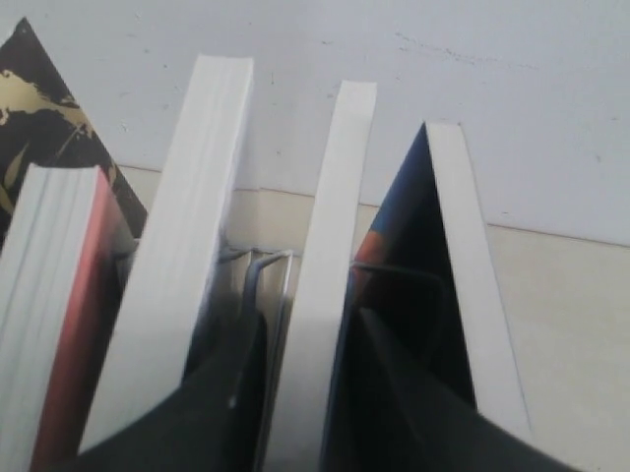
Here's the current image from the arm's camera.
Query: Operator question: how far should I jog the arm left/right and up/down to center on the book near [69, 231] (mm)?
Result: 57 left, 28 up
Query: Say the depth of the book near [69, 231]. Answer in mm. Just the number.
Result: 117
